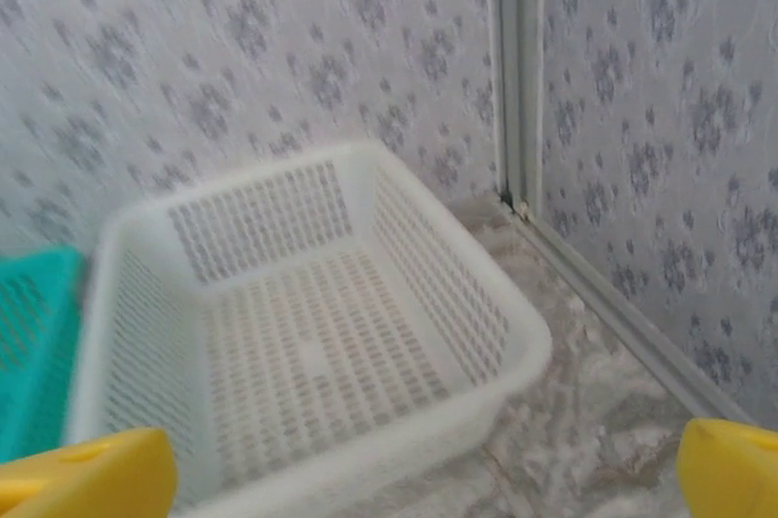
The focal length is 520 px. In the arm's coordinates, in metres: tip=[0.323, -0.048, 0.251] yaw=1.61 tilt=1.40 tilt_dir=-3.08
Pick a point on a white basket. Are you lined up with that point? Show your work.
White basket: pixel (306, 334)
Spot straight below the gripper: below the image
Gap right in the image: about -0.133 m
Gap up in the image: about 0.280 m
Image right, in the arm's axes = (cos(yaw), sin(yaw)) = (cos(1.61), sin(1.61)) = (-0.039, 0.999)
Image up, in the arm's axes = (-sin(yaw), cos(yaw)) = (-0.999, -0.039)
Move = gap right * image right + gap up * image up = -0.133 * (-0.039, 0.999) + 0.280 * (-0.999, -0.039) = (-0.275, -0.144) m
New position = tip + move = (0.323, -0.048) + (-0.275, -0.144) = (0.048, -0.192) m
Distance to move = sqrt((-0.275)^2 + (-0.144)^2) = 0.310 m
Lined up (within 0.02 m)? 0.310 >= 0.02, so no
